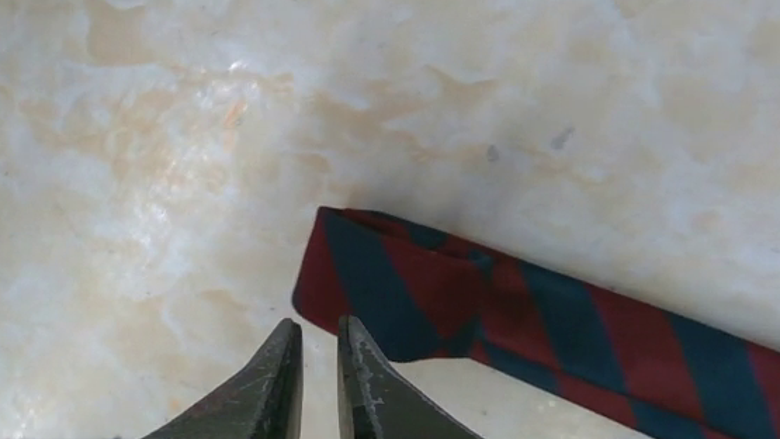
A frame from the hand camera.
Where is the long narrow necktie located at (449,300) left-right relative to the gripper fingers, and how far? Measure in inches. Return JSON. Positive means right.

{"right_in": 1.8}

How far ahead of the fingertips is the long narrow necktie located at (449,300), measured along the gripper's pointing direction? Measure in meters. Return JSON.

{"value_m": 0.046}

